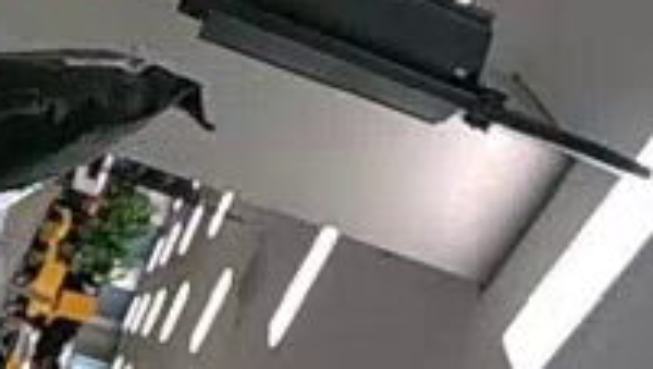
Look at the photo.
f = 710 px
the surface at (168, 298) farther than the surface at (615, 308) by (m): 7.40
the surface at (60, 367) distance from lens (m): 9.75
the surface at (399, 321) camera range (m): 3.73
